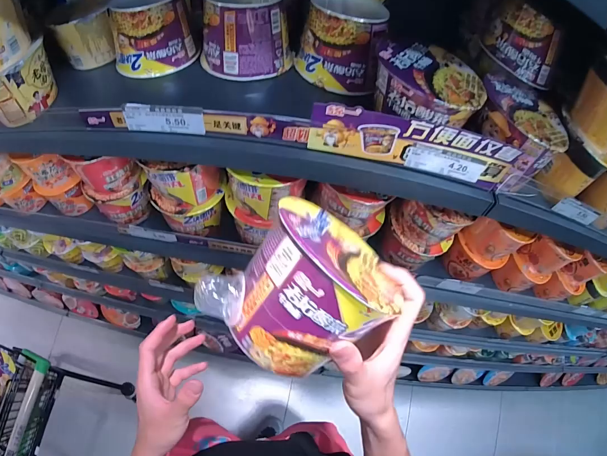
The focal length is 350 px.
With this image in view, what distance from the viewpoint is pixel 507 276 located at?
0.632 meters

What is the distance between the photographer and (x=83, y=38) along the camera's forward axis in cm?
39.1

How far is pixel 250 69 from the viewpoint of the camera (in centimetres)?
43.9

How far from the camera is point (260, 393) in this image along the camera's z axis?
52.95 inches

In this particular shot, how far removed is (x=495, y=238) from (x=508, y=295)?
0.726ft

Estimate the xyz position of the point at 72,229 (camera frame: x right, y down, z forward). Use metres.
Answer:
(-0.494, -0.005, 0.632)

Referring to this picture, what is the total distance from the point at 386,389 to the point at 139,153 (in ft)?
1.381

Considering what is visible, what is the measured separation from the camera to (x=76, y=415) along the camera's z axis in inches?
46.94

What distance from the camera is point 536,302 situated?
0.676m

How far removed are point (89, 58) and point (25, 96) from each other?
13.0 centimetres

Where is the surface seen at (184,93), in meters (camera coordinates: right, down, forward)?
(-0.175, -0.215, 0.494)

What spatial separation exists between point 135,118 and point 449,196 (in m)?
0.450

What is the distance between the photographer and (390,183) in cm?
46.1

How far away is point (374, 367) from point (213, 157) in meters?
0.313

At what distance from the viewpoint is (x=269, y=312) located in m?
0.266

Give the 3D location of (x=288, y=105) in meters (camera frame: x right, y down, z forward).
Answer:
(-0.016, -0.179, 0.493)

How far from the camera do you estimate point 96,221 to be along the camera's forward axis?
621mm
